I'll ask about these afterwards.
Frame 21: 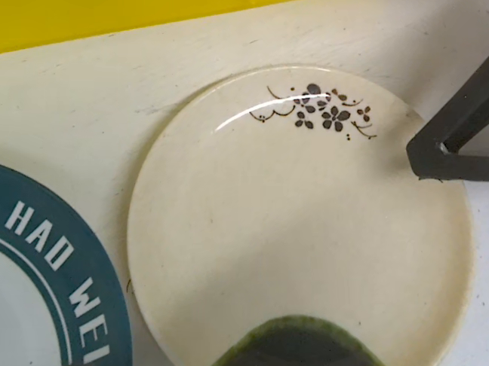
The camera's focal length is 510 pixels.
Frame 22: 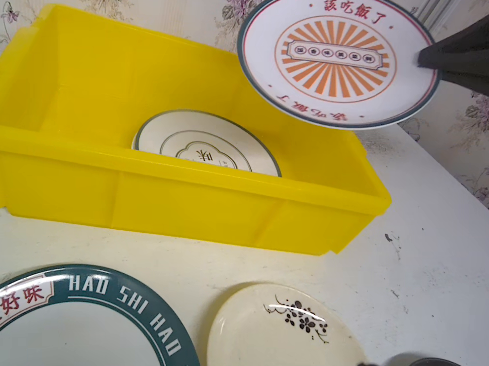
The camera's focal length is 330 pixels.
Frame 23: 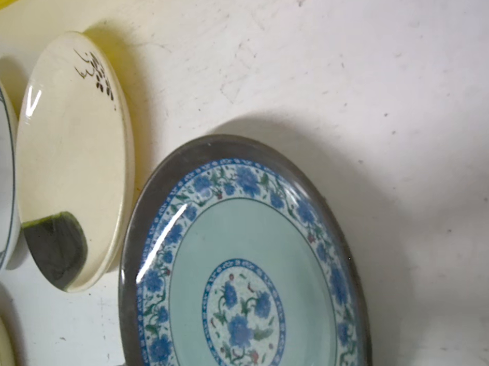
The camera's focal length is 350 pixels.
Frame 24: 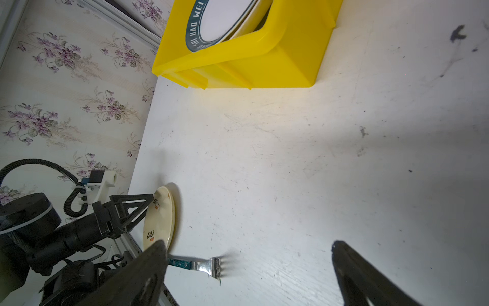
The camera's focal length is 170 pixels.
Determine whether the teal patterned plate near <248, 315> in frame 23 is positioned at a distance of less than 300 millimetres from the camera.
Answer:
Yep
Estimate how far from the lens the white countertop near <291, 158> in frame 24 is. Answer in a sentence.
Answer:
It's roughly 203 millimetres from the lens.
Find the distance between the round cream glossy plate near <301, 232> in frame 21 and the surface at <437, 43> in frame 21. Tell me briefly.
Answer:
Best guess: 144 millimetres.
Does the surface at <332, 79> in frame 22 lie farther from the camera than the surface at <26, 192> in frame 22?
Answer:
Yep
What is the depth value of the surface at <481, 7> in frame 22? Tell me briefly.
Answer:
Maybe 742 millimetres.
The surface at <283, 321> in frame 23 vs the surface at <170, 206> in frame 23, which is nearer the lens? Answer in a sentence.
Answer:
It's the surface at <283, 321> in frame 23.
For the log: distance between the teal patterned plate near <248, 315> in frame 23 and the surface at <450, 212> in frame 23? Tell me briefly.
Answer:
Roughly 99 millimetres in a straight line.
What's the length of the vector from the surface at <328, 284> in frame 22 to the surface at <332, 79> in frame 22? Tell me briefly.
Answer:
Best guess: 198 millimetres.
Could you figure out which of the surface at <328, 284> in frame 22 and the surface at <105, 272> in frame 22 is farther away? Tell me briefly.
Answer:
The surface at <328, 284> in frame 22, by depth.
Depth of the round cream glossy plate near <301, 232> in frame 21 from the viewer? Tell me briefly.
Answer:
Maybe 241 millimetres.
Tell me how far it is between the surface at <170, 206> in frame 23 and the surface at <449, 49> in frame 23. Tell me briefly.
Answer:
Looks like 142 millimetres.
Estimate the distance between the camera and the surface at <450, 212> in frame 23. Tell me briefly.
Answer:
99 millimetres or so.
